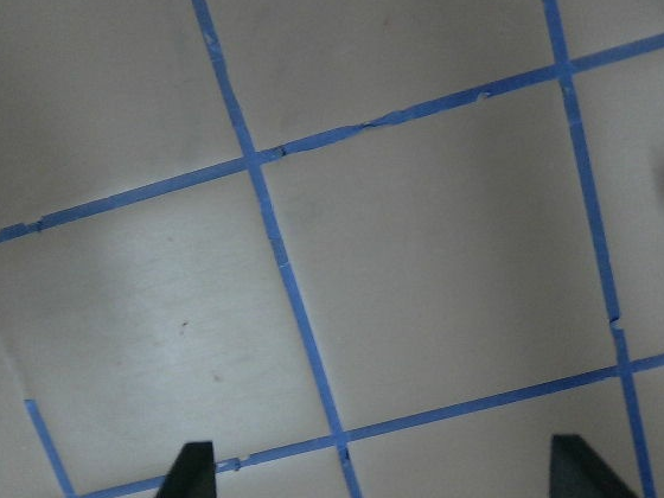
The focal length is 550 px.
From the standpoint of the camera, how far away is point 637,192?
0.41 meters

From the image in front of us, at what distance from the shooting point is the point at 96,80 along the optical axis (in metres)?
0.41

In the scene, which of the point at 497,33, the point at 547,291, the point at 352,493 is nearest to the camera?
the point at 497,33

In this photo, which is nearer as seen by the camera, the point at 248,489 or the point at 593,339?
the point at 593,339

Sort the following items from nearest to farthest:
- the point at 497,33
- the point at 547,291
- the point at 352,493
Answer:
the point at 497,33 < the point at 547,291 < the point at 352,493

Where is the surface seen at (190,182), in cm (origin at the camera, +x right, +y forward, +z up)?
(-10.9, 42.6, 5.2)

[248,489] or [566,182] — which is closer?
[566,182]

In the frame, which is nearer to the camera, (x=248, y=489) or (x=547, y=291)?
(x=547, y=291)

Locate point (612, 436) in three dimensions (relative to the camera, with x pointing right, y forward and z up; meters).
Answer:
(0.233, 0.451, -0.156)

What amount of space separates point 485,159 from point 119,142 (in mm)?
279

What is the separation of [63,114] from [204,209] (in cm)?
12.7

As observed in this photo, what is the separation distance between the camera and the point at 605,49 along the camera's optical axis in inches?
15.36

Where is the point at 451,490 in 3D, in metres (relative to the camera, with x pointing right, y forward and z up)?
(0.102, 0.469, -0.207)

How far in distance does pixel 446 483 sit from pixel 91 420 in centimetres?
30.8

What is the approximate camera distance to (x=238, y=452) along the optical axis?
47.2 cm

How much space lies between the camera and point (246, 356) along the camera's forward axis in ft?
1.49

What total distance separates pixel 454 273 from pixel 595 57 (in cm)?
18.7

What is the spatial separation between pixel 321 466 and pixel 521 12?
392 mm

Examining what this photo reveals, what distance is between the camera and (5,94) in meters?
0.42

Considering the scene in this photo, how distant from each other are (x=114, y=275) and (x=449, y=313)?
0.27 m

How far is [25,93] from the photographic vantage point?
0.42m

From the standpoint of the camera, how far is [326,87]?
40.6 centimetres

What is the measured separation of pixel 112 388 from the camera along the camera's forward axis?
465mm
